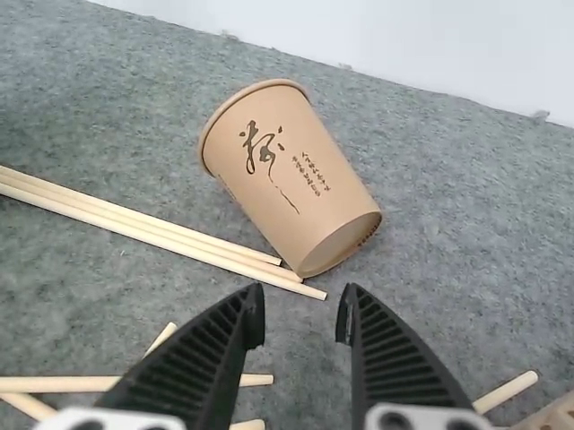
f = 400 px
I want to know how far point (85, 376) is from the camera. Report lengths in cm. 17.7 centimeters from the camera.
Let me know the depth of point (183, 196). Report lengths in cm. That's 24.8 centimeters.
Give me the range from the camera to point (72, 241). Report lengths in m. 0.220 meters.
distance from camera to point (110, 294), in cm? I'd estimate 20.4 centimeters.
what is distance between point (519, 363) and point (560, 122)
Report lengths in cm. Looks like 28.4 centimeters.
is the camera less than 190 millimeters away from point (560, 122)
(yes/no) no
